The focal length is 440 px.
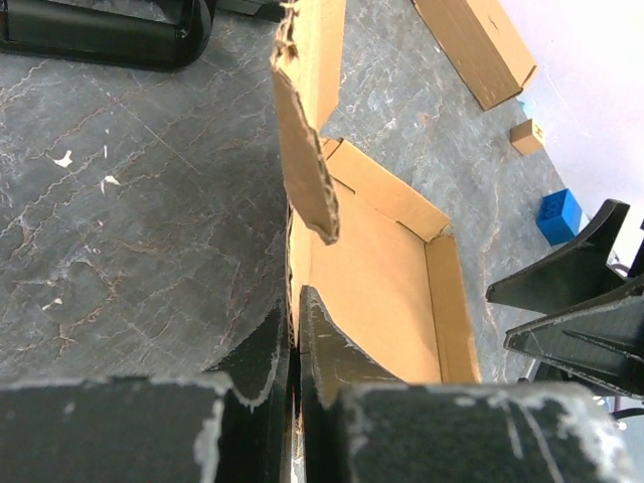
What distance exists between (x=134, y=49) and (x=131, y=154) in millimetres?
63

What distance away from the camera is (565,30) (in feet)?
1.956

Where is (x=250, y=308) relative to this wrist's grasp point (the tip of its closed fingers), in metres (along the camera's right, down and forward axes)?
(-0.037, 0.023, 0.121)

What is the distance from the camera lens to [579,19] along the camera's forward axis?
1.908 feet

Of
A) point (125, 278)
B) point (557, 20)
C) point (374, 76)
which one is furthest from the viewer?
point (557, 20)

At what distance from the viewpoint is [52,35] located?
222mm

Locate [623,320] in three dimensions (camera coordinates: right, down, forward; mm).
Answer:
(179, 47, 266)

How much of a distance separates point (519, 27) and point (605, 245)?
41.8 centimetres

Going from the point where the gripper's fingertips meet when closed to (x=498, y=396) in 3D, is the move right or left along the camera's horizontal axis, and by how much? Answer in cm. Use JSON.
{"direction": "right", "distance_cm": 2.2}

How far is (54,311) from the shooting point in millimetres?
203

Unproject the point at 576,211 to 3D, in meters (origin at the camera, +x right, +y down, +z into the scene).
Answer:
(0.324, -0.038, 0.569)

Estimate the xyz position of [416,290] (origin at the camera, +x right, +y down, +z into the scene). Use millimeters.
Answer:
(76, 40, 358)

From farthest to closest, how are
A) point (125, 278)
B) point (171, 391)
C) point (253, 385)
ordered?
point (125, 278) > point (253, 385) > point (171, 391)

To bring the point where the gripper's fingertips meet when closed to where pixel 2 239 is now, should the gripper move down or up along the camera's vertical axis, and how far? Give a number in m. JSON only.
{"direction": "up", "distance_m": 0.020}

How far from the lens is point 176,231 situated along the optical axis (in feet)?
0.833

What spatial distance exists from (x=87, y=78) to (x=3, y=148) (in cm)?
6.4

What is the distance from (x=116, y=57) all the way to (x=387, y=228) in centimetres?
23.4

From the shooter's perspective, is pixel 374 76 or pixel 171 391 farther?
pixel 374 76

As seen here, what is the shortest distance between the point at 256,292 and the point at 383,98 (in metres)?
0.251

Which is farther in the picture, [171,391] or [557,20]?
[557,20]

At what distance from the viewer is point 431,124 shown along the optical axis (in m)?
0.470

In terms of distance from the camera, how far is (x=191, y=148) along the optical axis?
0.904ft

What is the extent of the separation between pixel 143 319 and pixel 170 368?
0.099ft

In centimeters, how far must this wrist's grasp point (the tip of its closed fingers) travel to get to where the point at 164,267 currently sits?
12.4

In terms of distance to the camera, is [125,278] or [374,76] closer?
[125,278]

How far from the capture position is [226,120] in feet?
0.984

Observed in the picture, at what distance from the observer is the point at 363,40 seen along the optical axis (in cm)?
43.5
